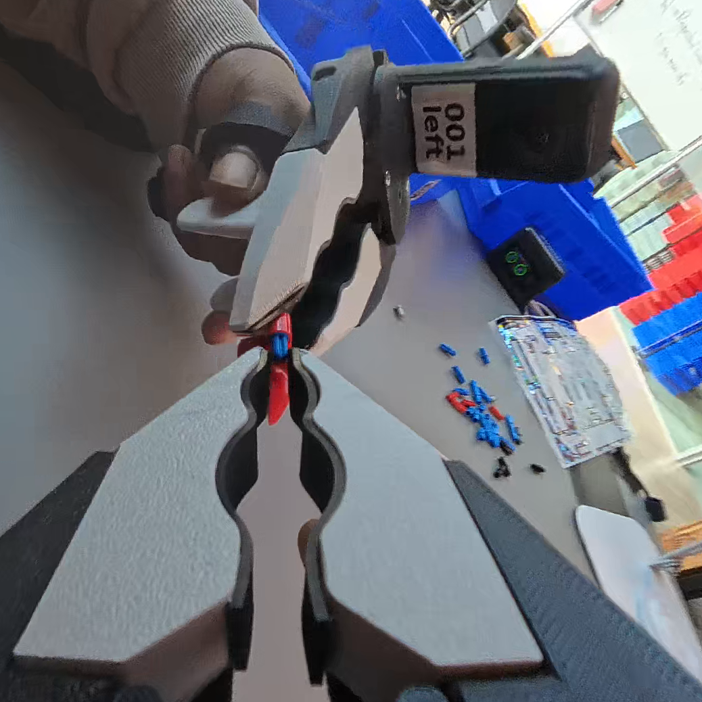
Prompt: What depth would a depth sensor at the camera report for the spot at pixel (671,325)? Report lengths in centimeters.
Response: 507.2 centimetres

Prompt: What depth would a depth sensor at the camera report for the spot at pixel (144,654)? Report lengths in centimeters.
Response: 5.8 centimetres

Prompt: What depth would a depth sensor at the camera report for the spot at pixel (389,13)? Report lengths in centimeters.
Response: 64.5 centimetres

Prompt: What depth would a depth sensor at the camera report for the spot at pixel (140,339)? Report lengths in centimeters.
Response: 24.3 centimetres

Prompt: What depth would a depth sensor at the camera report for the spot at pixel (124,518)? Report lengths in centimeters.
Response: 7.7 centimetres

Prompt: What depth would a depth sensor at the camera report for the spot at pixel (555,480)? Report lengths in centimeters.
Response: 49.9 centimetres

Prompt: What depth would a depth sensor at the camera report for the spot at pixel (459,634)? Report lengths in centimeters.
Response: 6.6 centimetres

